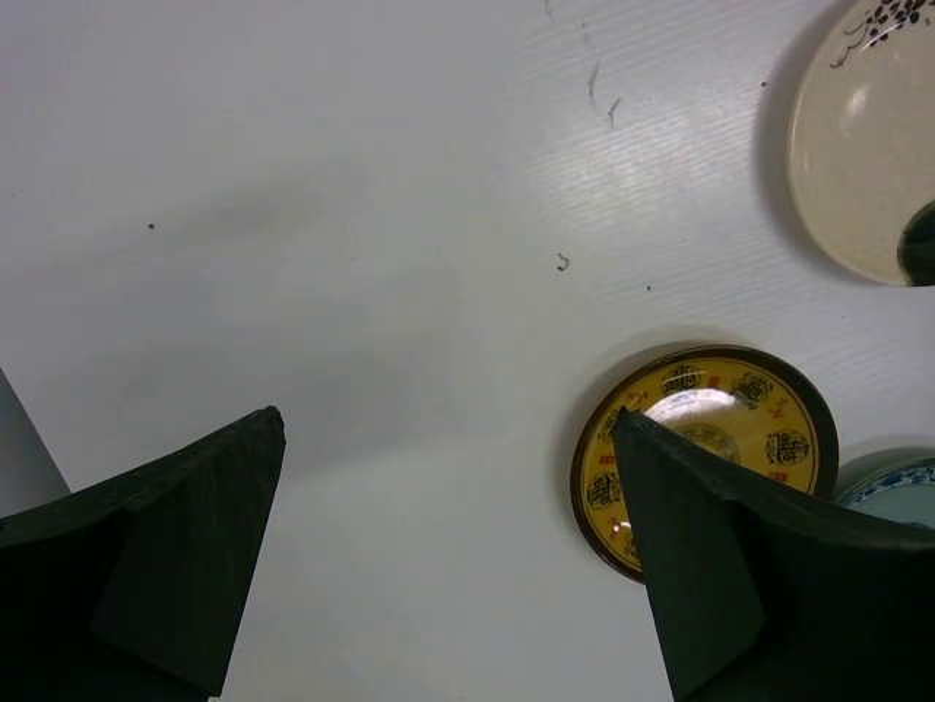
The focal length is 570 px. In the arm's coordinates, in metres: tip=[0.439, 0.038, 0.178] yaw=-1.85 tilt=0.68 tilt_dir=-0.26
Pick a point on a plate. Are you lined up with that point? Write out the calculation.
Plate: at (862, 145)
Going straight down, the gripper lands at: (463, 328)
Offset right in the picture ~ 0.205 m
Offset up in the picture ~ 0.092 m
Picture right, in the arm's axes = (cos(yaw), sin(yaw)) = (cos(-1.85), sin(-1.85)) = (-0.276, -0.961)
Picture up, in the arm's axes = (-sin(yaw), cos(yaw)) = (0.961, -0.276)
Move = offset right * picture right + offset up * picture up = 0.205 * (-0.276, -0.961) + 0.092 * (0.961, -0.276) = (0.032, -0.222) m
Target = tip + move = (0.439, 0.038) + (0.032, -0.222) = (0.471, -0.184) m
Distance to move = sqrt(0.032**2 + (-0.222)**2) = 0.224 m
Lined up (within 0.02 m)? 0.224 >= 0.02, so no
